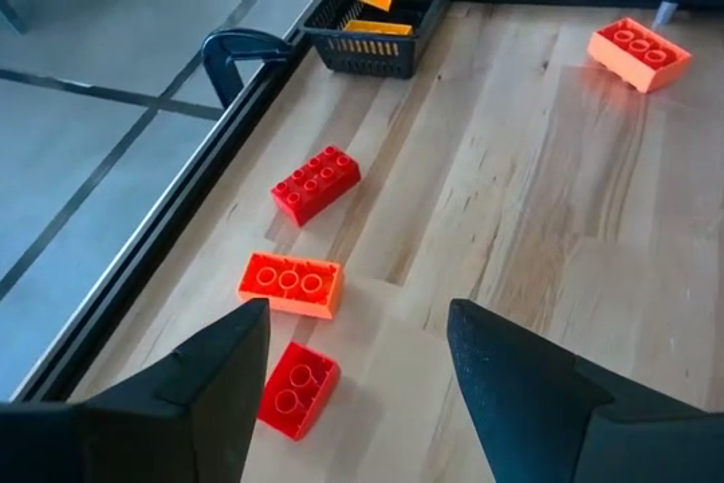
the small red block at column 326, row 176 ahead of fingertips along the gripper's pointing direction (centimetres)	23.1
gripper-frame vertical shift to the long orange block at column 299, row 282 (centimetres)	6.4 down
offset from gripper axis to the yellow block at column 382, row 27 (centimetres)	4.0 right, then 10.9 up
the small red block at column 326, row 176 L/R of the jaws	left
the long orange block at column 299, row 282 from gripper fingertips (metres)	0.177
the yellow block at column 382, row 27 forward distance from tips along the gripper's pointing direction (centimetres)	35.0
